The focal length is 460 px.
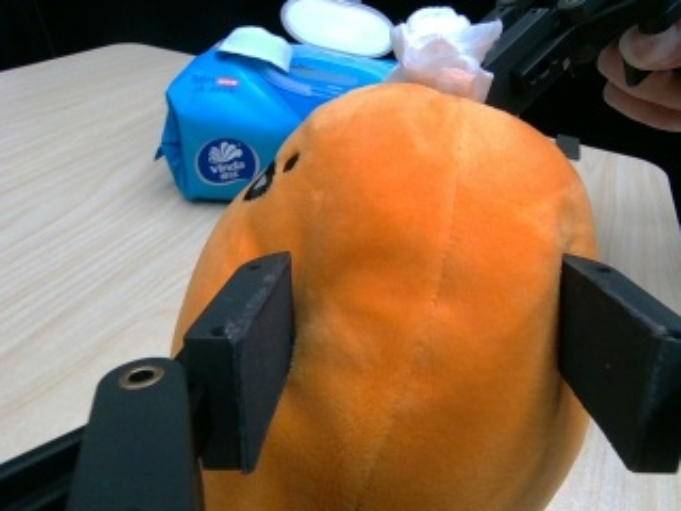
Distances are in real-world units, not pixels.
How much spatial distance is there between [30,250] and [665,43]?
0.301m

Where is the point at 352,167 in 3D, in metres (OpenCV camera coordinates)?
(0.003, -0.017, 0.090)

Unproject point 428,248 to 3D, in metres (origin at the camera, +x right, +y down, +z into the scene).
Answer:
(0.016, -0.001, 0.083)

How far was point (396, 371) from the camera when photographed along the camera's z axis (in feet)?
0.266

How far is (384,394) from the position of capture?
0.081 metres

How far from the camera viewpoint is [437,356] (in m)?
0.081

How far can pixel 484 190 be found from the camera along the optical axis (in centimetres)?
8.6

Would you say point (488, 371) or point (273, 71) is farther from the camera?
point (273, 71)

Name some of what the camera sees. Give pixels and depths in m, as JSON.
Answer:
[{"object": "wipe", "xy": [441, 41], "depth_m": 0.125}]

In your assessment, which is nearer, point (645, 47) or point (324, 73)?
point (645, 47)

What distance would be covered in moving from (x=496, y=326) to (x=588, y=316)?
16mm

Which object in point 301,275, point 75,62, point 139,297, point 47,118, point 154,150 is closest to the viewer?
point 301,275

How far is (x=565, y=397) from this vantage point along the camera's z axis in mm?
92

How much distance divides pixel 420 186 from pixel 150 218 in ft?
0.772

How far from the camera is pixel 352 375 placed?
8.3 cm

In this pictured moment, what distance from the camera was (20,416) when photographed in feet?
0.596

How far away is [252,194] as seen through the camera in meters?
0.115

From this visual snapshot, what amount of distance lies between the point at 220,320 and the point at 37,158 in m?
0.332
